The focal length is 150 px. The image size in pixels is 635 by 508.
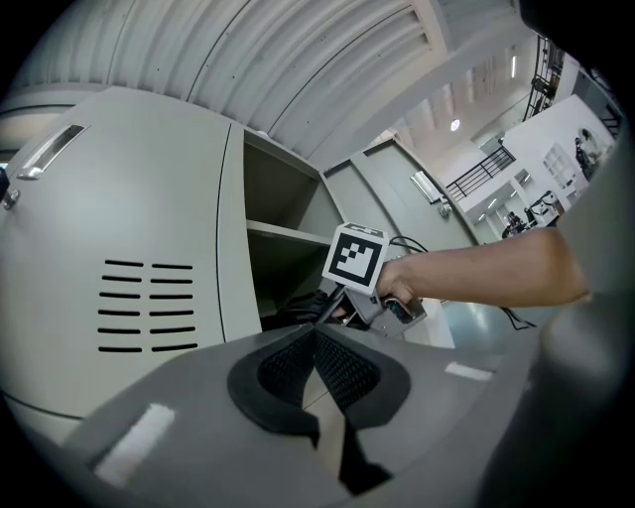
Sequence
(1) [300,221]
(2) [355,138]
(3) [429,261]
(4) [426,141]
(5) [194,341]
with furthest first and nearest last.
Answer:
(4) [426,141] > (2) [355,138] > (1) [300,221] > (3) [429,261] > (5) [194,341]

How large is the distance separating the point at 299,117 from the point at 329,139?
391 millimetres

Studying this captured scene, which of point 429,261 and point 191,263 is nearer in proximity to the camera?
point 191,263

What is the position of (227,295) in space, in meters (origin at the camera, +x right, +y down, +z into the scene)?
(-0.069, 0.033, 0.106)

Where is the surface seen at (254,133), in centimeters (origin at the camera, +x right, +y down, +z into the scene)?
(-13.8, -27.4, 27.3)

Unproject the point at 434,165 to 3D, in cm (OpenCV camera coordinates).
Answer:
(447.0, -333.4, 427.3)

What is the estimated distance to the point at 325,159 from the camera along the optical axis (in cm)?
136.4

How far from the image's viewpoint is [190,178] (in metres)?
0.123

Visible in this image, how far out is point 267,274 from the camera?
46.4 cm

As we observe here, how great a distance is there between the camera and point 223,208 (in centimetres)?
13.9

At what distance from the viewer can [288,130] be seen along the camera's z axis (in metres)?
1.171

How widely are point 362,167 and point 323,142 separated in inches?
54.22

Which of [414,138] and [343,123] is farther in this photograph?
[414,138]

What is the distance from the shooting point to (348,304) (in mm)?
195

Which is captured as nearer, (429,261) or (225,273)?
(225,273)

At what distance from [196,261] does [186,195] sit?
2.81 inches

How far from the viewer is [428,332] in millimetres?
465

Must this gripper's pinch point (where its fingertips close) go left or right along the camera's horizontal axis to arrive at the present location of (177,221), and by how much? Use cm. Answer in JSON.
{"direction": "left", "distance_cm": 12.6}

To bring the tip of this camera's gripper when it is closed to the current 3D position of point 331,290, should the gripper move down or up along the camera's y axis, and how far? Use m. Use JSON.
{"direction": "down", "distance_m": 0.046}

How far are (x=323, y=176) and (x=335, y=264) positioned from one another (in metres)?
0.346

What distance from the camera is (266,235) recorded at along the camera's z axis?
0.257 m

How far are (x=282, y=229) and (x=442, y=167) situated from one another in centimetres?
687.7

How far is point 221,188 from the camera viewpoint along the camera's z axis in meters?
0.148

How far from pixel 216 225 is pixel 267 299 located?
48.8 centimetres

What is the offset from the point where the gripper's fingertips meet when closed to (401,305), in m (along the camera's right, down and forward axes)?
(0.109, 0.017, 0.072)

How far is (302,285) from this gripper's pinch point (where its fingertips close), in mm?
372

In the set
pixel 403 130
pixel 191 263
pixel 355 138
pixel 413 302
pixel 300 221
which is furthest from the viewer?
pixel 403 130
